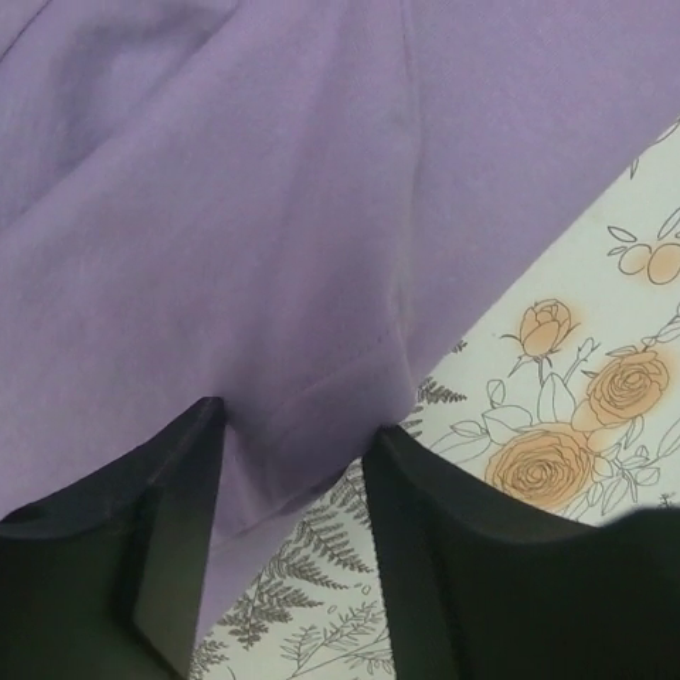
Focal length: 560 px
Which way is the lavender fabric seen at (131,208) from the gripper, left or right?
left
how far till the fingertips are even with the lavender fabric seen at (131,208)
3.4 cm
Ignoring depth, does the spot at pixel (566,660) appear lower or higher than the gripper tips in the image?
lower
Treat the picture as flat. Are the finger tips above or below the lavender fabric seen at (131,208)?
below
